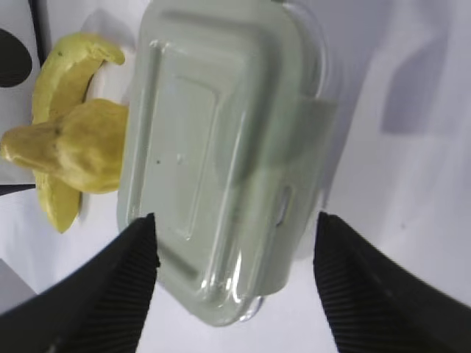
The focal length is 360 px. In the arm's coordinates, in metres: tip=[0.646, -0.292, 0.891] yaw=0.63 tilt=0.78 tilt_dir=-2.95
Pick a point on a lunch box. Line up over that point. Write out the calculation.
Lunch box: at (220, 132)
Spot straight below the gripper: (274, 222)
Offset right in the image ≈ -0.022 m
Offset up in the image ≈ 0.035 m
Image right, in the arm's axes = (cos(yaw), sin(yaw)) = (cos(0.63), sin(0.63)) = (0.808, 0.589)
Image up, in the arm's axes = (-sin(yaw), cos(yaw)) = (-0.589, 0.808)
Move = offset right * image right + offset up * image up = -0.022 * (0.808, 0.589) + 0.035 * (-0.589, 0.808) = (-0.038, 0.015) m
New position = tip + move = (0.646, -0.292) + (-0.038, 0.015) = (0.608, -0.277) m
Length of the move = sqrt((-0.038)^2 + 0.015^2) = 0.041 m
Lined up already (within 0.02 m)? 0.041 >= 0.02, so no
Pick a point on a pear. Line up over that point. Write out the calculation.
Pear: at (74, 146)
Spot straight below the gripper: (274, 222)
Offset right in the image ≈ -0.155 m
Offset up in the image ≈ 0.022 m
Image right, in the arm's axes = (cos(yaw), sin(yaw)) = (cos(0.63), sin(0.63)) = (0.808, 0.589)
Image up, in the arm's axes = (-sin(yaw), cos(yaw)) = (-0.589, 0.808)
Move = offset right * image right + offset up * image up = -0.155 * (0.808, 0.589) + 0.022 * (-0.589, 0.808) = (-0.138, -0.074) m
New position = tip + move = (0.646, -0.292) + (-0.138, -0.074) = (0.508, -0.366) m
Length of the move = sqrt((-0.138)^2 + (-0.074)^2) = 0.157 m
Lined up already (within 0.02 m)? 0.157 >= 0.02, so no
